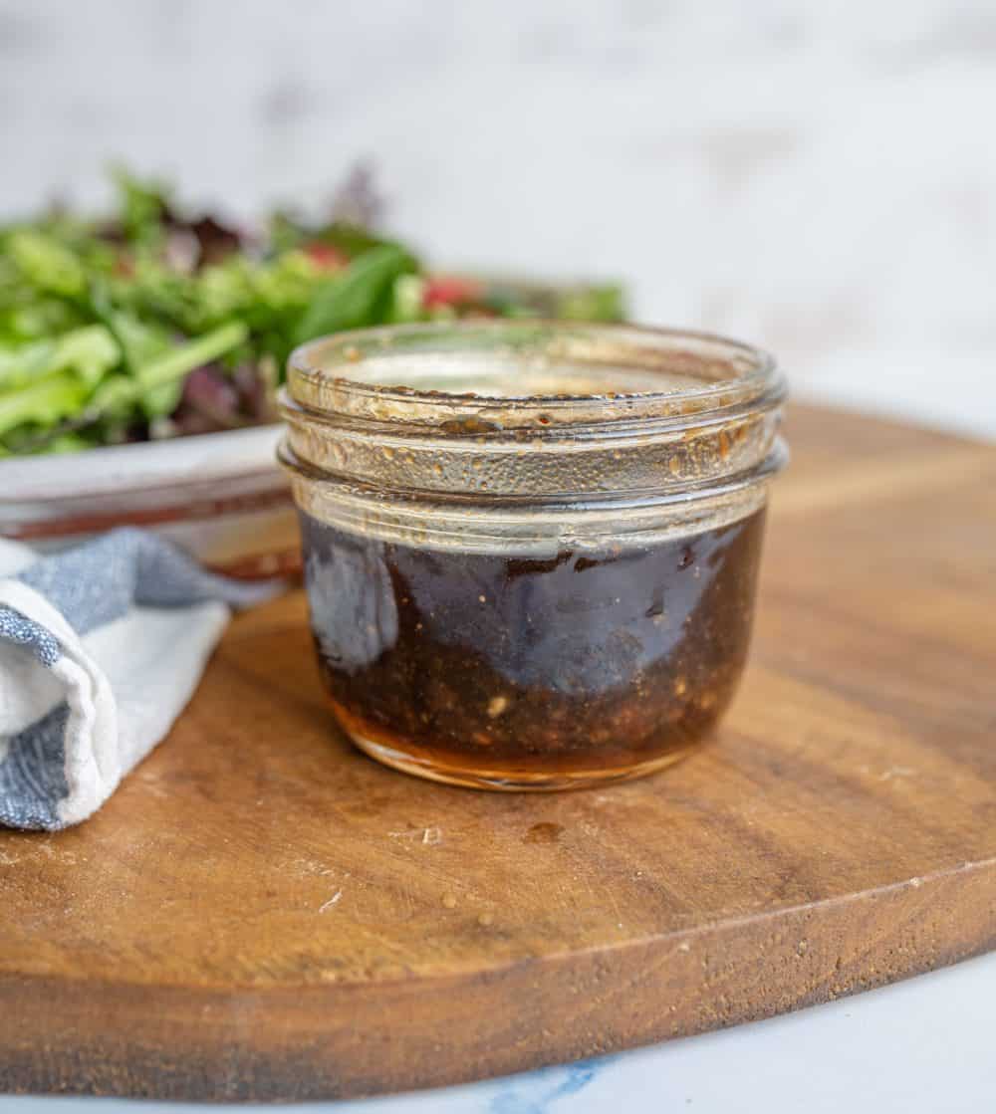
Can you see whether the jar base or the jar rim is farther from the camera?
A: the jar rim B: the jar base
A
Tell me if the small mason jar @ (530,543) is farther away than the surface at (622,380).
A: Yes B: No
B
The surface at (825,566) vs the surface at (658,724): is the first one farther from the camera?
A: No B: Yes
B
